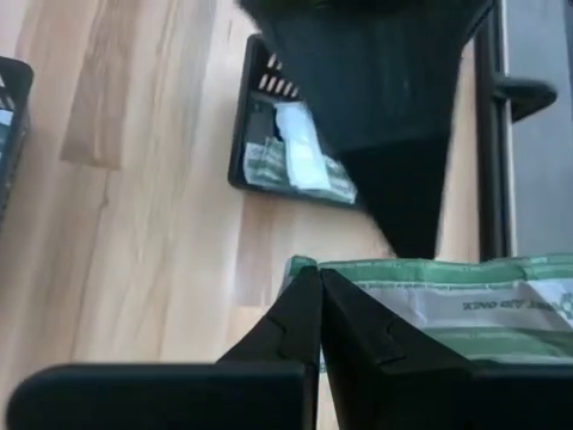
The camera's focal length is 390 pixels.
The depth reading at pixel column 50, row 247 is 25.0 cm.
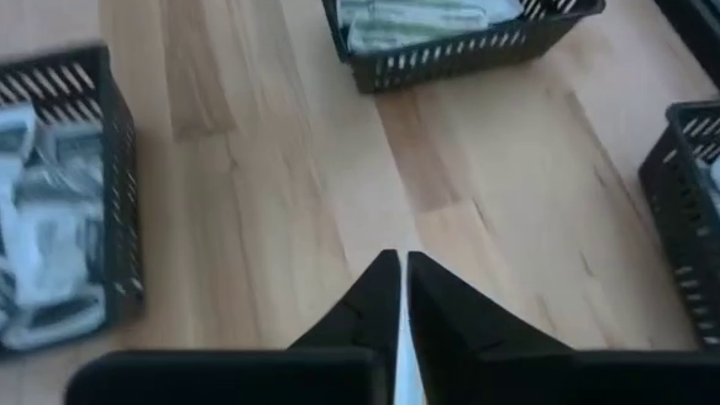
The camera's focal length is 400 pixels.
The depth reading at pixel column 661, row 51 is 27.5 cm.
